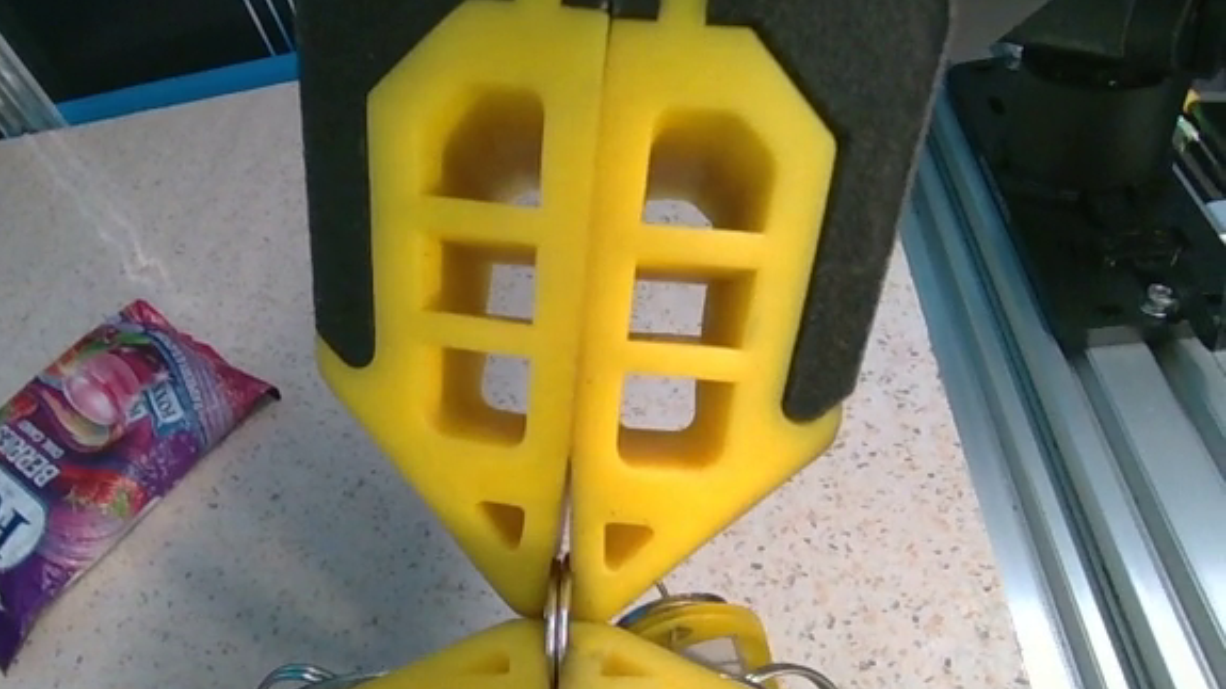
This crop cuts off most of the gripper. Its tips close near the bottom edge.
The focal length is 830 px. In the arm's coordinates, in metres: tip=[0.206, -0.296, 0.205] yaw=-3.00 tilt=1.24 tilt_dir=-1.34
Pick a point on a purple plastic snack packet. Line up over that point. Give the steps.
Purple plastic snack packet: at (54, 478)
Where the gripper would land: (554, 670)
Gap right in the image ≈ -0.277 m
Gap up in the image ≈ 0.179 m
Image right, in the arm's axes = (cos(yaw), sin(yaw)) = (cos(-3.00), sin(-3.00)) = (-0.990, -0.141)
Image up, in the arm's axes = (-sin(yaw), cos(yaw)) = (0.141, -0.990)
Move = gap right × image right + gap up × image up = -0.277 × (-0.990, -0.141) + 0.179 × (0.141, -0.990) = (0.299, -0.138) m
Target = tip + move = (0.206, -0.296) + (0.299, -0.138) = (0.505, -0.434) m
Distance to move = √(0.299² + (-0.138)²) = 0.329 m
Lined up already (within 0.02 m)? 0.329 ≥ 0.02, so no
